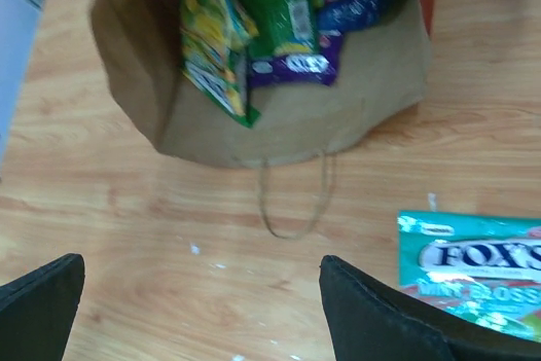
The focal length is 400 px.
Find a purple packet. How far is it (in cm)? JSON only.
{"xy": [319, 69], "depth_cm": 42.5}
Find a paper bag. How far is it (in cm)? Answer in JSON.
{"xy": [308, 120], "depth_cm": 42.9}
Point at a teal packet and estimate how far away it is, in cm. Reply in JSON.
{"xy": [479, 267], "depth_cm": 30.3}
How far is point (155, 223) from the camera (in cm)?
51.3
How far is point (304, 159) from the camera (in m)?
0.42
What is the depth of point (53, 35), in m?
0.75
